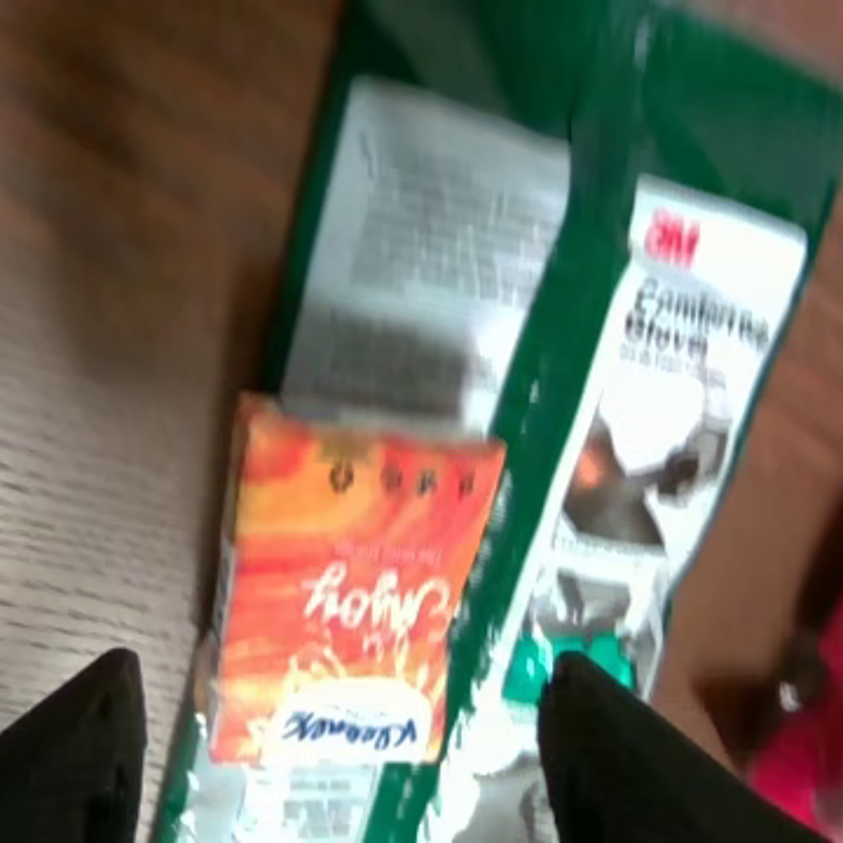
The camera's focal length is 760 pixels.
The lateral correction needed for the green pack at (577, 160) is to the right.
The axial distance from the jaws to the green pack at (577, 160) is 10.5cm.
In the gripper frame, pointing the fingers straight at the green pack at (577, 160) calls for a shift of 5.4cm right and 5.1cm up.
